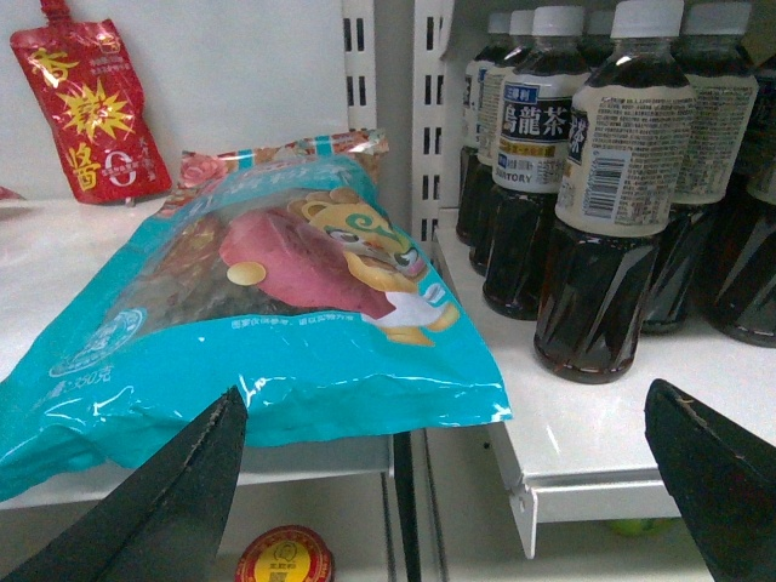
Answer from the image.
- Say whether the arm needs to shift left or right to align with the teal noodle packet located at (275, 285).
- Left
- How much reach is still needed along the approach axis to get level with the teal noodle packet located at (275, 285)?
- 12.9cm
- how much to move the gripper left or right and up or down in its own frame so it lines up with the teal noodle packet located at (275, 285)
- Left 6.6cm; down 4.1cm
